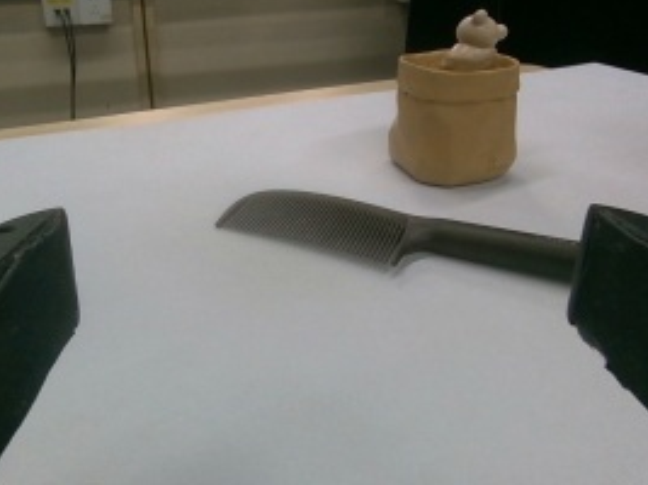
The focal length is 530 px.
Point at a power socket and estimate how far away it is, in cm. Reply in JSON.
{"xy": [88, 6], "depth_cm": 136.4}
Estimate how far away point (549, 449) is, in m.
0.179
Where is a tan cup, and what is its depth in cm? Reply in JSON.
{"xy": [452, 129], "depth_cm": 33.0}
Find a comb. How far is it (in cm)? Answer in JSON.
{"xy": [357, 229], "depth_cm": 29.2}
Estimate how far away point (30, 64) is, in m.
1.370
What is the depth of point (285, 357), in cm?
21.6
